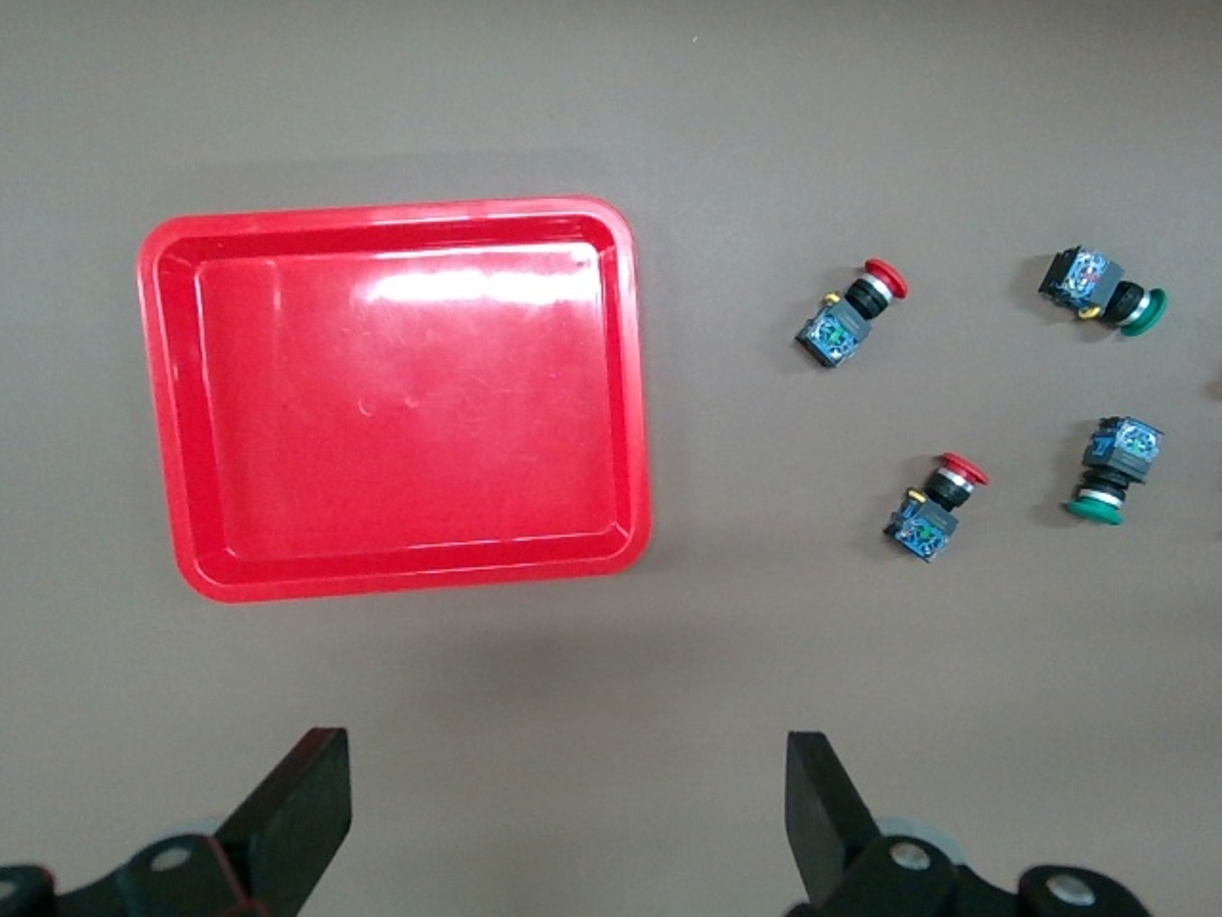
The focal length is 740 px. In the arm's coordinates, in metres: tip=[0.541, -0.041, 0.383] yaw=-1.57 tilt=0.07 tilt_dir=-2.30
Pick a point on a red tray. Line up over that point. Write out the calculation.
Red tray: pixel (401, 396)
Where the gripper would land: (575, 480)
Error right in the picture ≈ -0.123 m
Error up in the picture ≈ 0.065 m
Picture right, in the arm's axes = (cos(yaw), sin(yaw)) = (cos(-1.57), sin(-1.57)) = (0.001, -1.000)
Picture up, in the arm's axes = (-sin(yaw), cos(yaw)) = (1.000, 0.001)
Move = error right · picture right + error up · picture up = -0.123 · (0.001, -1.000) + 0.065 · (1.000, 0.001) = (0.065, 0.123) m
New position = tip + move = (0.541, -0.041) + (0.065, 0.123) = (0.606, 0.082) m
Distance to move = √(0.065² + 0.123²) = 0.139 m
Lined up before moving (within 0.02 m)? 0.139 ≥ 0.02, so no
